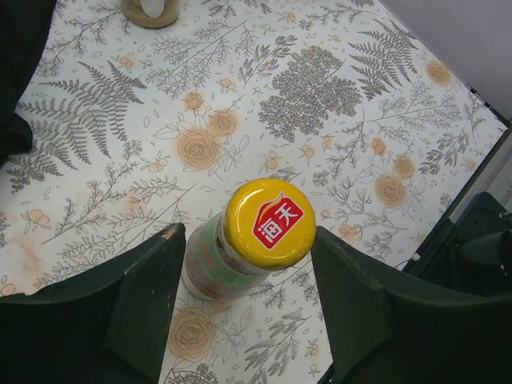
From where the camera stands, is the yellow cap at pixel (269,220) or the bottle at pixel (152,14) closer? the yellow cap
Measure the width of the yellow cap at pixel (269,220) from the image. approximately 0.032 m
